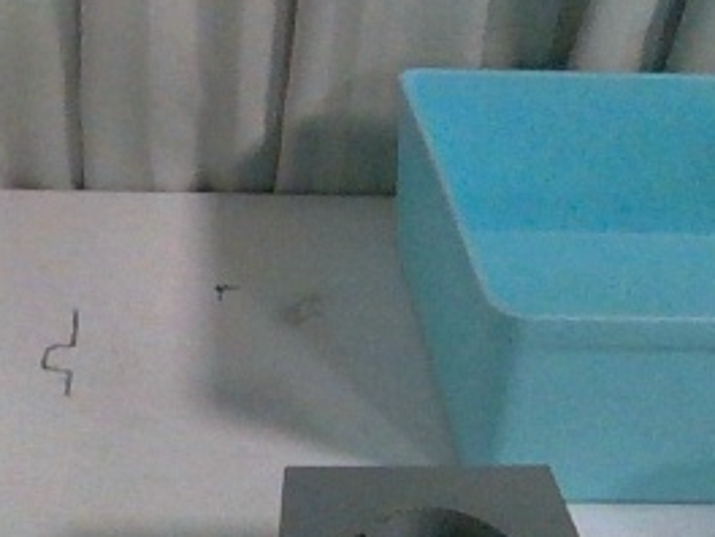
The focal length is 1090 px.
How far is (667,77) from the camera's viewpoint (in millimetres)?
621

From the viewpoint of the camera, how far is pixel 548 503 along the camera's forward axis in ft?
1.178

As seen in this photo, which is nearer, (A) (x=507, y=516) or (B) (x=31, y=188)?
(A) (x=507, y=516)

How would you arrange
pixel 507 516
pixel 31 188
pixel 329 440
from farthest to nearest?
pixel 31 188 > pixel 329 440 > pixel 507 516

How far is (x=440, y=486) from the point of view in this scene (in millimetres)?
358

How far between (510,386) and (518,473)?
0.064m

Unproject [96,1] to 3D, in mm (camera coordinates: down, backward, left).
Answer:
(-147, -579, 144)

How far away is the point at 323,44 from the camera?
0.611 m

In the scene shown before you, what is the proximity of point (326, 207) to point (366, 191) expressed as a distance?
0.106ft

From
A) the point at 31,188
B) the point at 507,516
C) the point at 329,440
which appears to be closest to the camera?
the point at 507,516

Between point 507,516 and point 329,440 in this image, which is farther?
point 329,440

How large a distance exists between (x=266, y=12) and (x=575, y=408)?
0.943 feet

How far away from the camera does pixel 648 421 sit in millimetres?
446

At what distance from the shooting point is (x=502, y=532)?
0.345m

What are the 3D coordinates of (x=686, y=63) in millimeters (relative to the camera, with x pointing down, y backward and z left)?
(-120, -663, -188)

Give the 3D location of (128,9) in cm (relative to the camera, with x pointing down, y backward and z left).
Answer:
(-14.3, -58.3, 12.6)

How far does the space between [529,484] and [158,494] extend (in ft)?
0.544

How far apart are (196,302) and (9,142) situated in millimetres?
168

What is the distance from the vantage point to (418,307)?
567 millimetres

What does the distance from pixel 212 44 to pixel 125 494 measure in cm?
27.6

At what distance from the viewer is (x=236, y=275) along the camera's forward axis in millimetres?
597

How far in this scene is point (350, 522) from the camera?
0.341m
